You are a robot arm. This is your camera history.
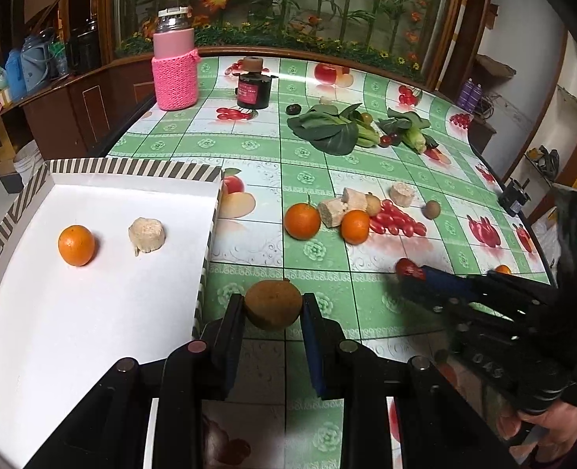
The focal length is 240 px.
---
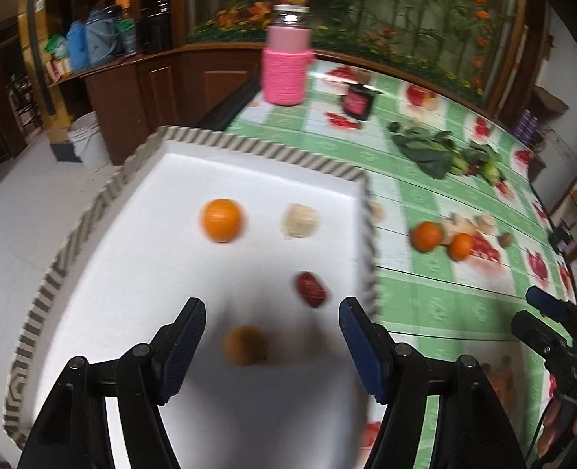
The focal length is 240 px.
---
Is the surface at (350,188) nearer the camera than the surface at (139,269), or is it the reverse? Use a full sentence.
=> Of the surface at (350,188) and the surface at (139,269), nearest the camera position is the surface at (139,269).
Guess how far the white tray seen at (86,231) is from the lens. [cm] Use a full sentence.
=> The white tray seen at (86,231) sits 14.0cm from the camera.
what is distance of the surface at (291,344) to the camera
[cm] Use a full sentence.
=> The surface at (291,344) lies at roughly 15.2cm from the camera.
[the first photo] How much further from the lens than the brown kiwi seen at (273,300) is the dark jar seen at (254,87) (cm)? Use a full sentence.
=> Measured from the camera, the dark jar seen at (254,87) sits behind the brown kiwi seen at (273,300) by 23.5cm.
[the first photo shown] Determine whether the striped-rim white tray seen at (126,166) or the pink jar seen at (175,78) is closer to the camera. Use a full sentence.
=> Between the pink jar seen at (175,78) and the striped-rim white tray seen at (126,166), the nearer to the camera turns out to be the striped-rim white tray.
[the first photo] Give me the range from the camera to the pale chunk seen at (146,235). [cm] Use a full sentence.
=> The distance between the lens and the pale chunk seen at (146,235) is 16.7cm.
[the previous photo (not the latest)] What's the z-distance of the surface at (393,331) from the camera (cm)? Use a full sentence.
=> The surface at (393,331) appears at a camera distance of 17.2cm.
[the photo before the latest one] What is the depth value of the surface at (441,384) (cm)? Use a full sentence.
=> The photo places the surface at (441,384) at a depth of 5.5cm.
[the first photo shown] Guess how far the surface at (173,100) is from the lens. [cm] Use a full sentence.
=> Measured from the camera, the surface at (173,100) is 32.6cm away.
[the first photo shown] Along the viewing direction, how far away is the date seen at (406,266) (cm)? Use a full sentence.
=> The date seen at (406,266) is at a depth of 16.9cm.
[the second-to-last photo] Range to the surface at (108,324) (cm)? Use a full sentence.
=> The range from the camera to the surface at (108,324) is 13.0cm.
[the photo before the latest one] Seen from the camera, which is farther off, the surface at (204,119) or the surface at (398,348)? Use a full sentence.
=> Seen from the camera, of the surface at (204,119) and the surface at (398,348) the further one is the surface at (204,119).
